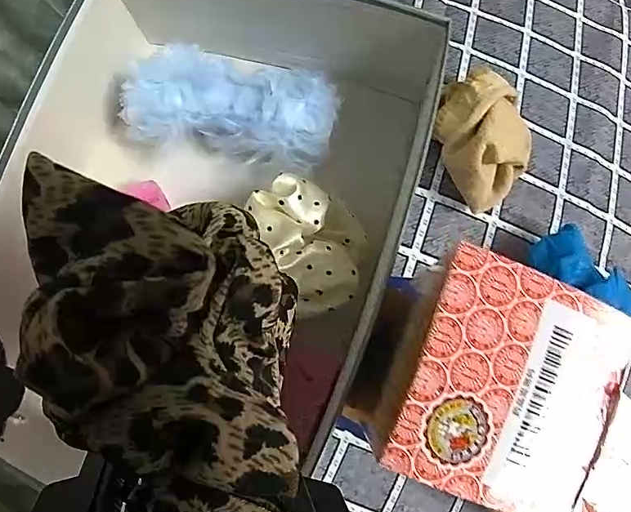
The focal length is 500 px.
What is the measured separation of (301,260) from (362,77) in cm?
13.6

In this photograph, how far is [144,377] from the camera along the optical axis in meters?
0.06

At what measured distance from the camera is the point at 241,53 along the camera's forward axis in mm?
318

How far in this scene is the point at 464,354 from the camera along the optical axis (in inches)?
5.95

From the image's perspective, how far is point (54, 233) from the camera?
64 millimetres

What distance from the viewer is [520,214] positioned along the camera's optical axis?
1.002 ft

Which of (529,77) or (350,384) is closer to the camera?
(350,384)

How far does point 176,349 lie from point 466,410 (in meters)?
0.11

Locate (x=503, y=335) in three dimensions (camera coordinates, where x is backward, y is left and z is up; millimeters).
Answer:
(-151, -61, -23)

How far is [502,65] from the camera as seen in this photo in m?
0.33

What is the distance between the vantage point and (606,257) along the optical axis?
0.985ft

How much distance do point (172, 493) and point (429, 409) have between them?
4.11 inches

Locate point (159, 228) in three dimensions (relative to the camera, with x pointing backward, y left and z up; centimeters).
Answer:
(-6.6, 2.1, 0.4)

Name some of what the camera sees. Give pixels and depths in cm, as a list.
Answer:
- leopard-print cloth (162, 358): 6.2 cm
- tan cloth (485, 145): 26.1 cm
- blue cloth (578, 263): 25.7 cm

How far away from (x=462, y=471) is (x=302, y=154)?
19.2cm

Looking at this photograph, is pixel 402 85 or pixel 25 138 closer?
pixel 25 138

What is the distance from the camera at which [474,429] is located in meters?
0.15

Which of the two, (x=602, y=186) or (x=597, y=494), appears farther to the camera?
(x=602, y=186)
